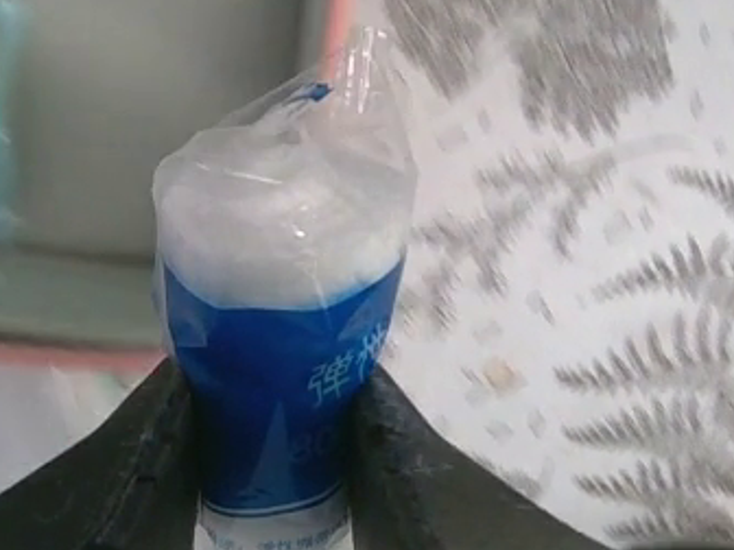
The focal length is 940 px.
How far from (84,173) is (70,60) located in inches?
1.35

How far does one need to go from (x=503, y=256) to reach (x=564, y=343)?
0.115 feet

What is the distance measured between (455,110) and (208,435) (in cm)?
18.2

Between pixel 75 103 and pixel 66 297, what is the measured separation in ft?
0.207

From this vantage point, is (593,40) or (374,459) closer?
(374,459)

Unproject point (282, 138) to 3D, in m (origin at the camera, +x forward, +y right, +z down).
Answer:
(0.125, -0.011, -0.018)

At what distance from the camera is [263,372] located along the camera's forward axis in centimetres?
12.1

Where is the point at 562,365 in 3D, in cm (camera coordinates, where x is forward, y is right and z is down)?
(30.8, 6.2, 2.9)

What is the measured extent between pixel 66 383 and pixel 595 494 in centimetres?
17.7

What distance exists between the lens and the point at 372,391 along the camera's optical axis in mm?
126

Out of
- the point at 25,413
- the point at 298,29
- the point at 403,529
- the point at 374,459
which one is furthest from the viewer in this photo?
the point at 25,413

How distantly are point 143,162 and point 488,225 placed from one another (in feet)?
0.356

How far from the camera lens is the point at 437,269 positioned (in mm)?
299

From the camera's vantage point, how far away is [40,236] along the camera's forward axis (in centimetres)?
28.6

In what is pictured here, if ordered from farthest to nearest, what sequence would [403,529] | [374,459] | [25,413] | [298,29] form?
[25,413], [298,29], [374,459], [403,529]

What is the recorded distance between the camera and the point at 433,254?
29.8cm

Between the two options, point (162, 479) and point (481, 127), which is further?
point (481, 127)

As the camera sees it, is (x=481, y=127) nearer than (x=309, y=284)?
No

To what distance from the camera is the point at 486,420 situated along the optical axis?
0.309 m

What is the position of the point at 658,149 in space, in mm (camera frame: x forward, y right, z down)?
(297, 89, -39)

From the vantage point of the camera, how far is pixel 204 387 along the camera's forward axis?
12.6cm

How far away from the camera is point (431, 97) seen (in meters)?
0.289

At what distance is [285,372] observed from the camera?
0.398 ft
